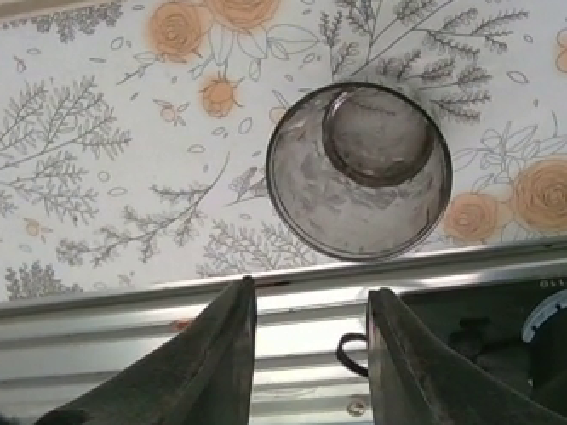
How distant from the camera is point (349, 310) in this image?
1.220 feet

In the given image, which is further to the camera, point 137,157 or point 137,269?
point 137,269

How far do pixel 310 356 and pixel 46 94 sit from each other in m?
0.207

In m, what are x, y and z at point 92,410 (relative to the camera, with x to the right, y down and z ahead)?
(-0.022, 0.023, 0.079)

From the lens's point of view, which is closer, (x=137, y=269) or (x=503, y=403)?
(x=503, y=403)

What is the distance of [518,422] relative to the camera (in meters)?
0.074

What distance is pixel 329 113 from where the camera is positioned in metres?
0.325

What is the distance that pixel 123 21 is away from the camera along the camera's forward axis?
344mm

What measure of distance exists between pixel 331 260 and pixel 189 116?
10.7cm

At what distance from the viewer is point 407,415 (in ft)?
0.265

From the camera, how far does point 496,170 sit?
0.323 metres

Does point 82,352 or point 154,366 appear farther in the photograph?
point 82,352

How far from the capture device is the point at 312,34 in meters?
0.322

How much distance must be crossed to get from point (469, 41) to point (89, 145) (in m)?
0.209

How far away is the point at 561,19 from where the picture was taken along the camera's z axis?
0.292 metres

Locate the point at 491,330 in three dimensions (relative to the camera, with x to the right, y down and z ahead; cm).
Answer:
(11.0, 6.2, 34.8)

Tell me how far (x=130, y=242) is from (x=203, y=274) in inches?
1.83

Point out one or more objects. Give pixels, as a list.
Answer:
- smoky grey glass (358,170)
